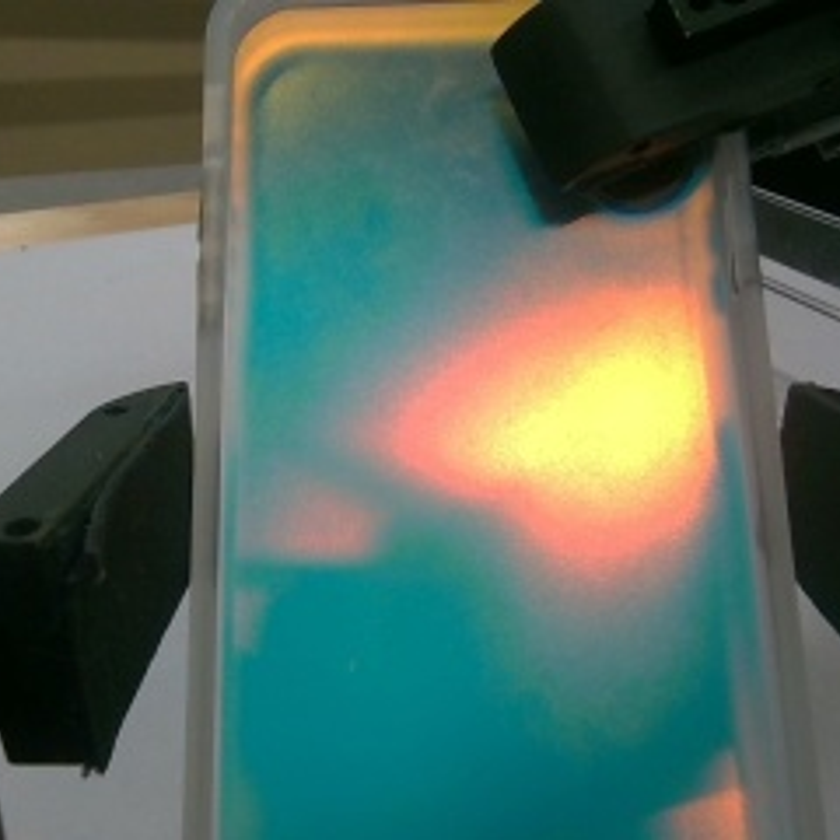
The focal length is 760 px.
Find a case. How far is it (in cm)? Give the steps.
Location: (495, 631)
Edge pixels: (201, 421), (771, 421)
Size in the image = 771 - 201 = 570 px
Physical size ≈ 6.9 cm
Depth = focal length * physical size / size in the image = 760 * 6.9 / 570 = 9.2 cm
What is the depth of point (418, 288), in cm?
9.8
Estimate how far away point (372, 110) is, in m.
0.103
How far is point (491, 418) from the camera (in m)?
0.092
